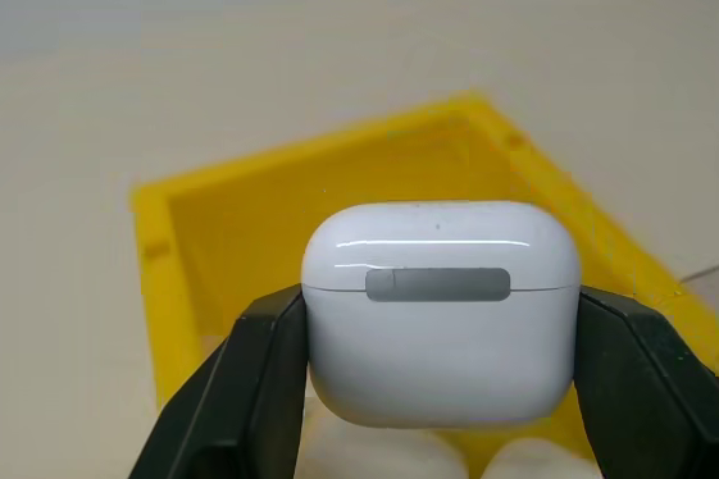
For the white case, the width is forty-six millimetres.
